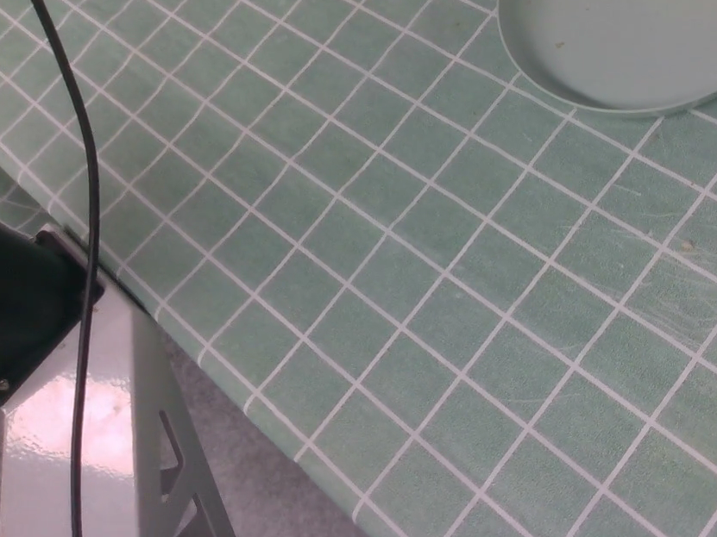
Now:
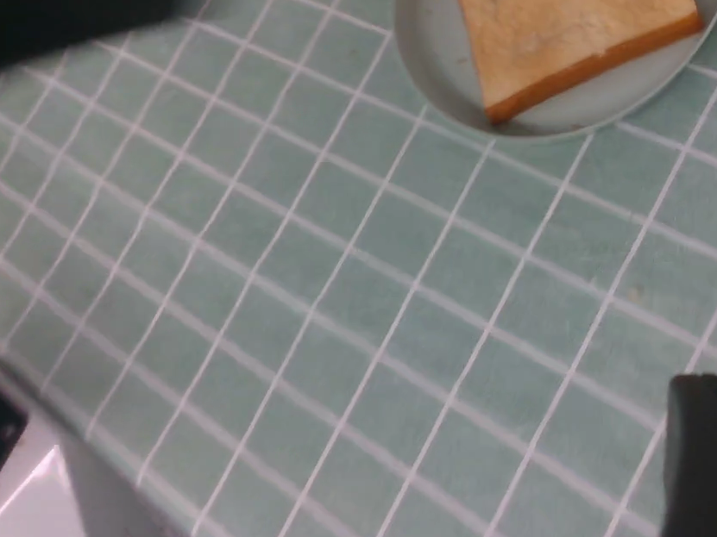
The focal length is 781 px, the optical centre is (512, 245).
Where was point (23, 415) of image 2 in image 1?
[100, 287]
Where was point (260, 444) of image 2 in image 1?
[322, 336]
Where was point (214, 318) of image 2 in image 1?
[296, 226]
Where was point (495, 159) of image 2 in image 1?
[574, 125]
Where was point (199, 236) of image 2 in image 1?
[292, 158]
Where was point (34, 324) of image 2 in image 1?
[120, 214]
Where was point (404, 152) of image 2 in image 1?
[493, 109]
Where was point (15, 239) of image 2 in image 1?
[114, 141]
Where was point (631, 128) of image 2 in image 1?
[700, 114]
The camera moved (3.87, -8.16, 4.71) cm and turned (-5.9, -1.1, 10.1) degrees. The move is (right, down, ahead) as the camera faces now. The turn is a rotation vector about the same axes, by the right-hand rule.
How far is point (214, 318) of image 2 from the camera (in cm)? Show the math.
Same point in image 1: (296, 226)
Lens distortion: small
Corrected for the turn = (296, 226) rotated by (5.9, 1.1, -10.1) degrees = (304, 183)
Parallax in y = 183 − 318 = -135 px
Pixels from centre = 183 − 245 = -62 px
Depth = (focal length × move down − pixels from centre × move ahead) ÷ parallax = (781 × (-8.16) − (-62) × 4.71) ÷ (-135) = (-6372.96 − (-292.02)) ÷ (-135) = -6080.94 ÷ (-135) = 45.0 cm
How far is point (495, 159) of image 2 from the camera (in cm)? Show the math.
Same point in image 1: (574, 125)
Lens distortion: small
Corrected for the turn = (574, 125) rotated by (5.9, 1.1, -10.1) degrees = (561, 31)
Parallax in y = 31 − 159 = -128 px
Pixels from centre = 31 − 245 = -214 px
Depth = (focal length × move down − pixels from centre × move ahead) ÷ parallax = (781 × (-8.16) − (-214) × 4.71) ÷ (-128) = (-6372.96 − (-1007.94)) ÷ (-128) = -5365.02 ÷ (-128) = 41.9 cm
